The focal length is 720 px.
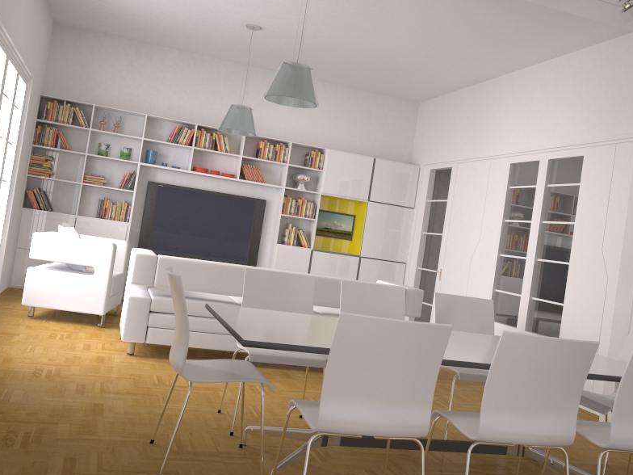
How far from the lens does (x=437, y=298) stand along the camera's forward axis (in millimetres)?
5024

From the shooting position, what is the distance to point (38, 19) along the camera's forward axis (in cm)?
800

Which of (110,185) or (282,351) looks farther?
(110,185)

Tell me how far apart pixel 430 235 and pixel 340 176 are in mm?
1607

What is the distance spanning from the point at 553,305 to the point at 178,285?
4918 millimetres

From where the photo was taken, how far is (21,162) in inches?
336

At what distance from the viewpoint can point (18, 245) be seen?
9219mm

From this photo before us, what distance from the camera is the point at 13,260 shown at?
9.22m

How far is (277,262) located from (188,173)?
1.75 m

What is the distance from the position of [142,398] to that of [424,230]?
6379 mm

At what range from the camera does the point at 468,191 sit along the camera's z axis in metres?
9.14

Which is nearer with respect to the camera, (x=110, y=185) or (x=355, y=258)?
(x=110, y=185)

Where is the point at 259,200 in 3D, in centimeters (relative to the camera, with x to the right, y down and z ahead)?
(-81, -53, 1027)

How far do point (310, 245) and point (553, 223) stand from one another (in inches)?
157

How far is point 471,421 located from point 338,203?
759 centimetres

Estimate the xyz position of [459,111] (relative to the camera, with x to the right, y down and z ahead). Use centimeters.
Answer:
(196, -173, 970)

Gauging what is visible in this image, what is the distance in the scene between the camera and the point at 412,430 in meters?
2.85

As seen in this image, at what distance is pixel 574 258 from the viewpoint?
22.6 ft

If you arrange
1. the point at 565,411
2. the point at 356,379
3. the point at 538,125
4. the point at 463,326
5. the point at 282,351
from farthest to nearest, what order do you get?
the point at 538,125 → the point at 463,326 → the point at 282,351 → the point at 565,411 → the point at 356,379

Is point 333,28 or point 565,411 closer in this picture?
point 565,411

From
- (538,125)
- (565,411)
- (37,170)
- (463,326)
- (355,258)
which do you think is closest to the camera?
(565,411)

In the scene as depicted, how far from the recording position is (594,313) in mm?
6491

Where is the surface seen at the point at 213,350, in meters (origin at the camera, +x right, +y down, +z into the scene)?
(-0.96, 1.06, 6.80)
